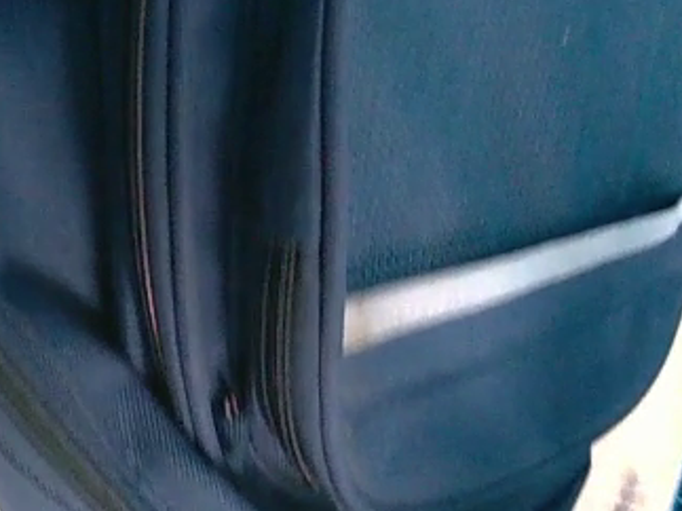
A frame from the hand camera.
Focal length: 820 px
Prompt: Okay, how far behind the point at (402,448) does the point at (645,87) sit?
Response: 2.8 inches

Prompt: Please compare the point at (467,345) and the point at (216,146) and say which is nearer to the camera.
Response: the point at (216,146)

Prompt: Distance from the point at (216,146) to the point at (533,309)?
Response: 4.3 inches

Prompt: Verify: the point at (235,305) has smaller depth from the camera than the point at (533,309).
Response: yes

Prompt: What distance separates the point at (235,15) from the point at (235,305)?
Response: 2.0 inches

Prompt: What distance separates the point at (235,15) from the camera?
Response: 5.5 inches

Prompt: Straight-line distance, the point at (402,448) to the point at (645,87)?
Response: 5.3 inches

